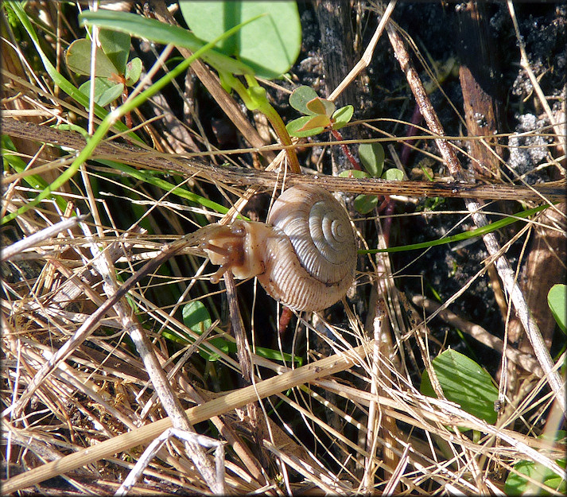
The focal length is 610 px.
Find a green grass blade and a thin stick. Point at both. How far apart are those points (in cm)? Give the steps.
Green grass blade: at (461, 235), depth: about 6.2 cm
Thin stick: at (275, 178), depth: about 6.4 cm
Gap in the image plane: about 2.0 cm
Depth gap = 6.4 - 6.2 = 0.2 cm
Straight-line distance = sqrt(gap in the image plane^2 + depth gap^2) = sqrt(2.0^2 + 0.2^2) = 2.0 cm
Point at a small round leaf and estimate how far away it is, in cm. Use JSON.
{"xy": [84, 60], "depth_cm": 6.0}
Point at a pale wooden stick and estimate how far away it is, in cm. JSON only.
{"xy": [193, 417], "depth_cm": 5.7}
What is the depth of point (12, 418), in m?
0.058
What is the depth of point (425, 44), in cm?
6.8
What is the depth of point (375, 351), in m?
0.062
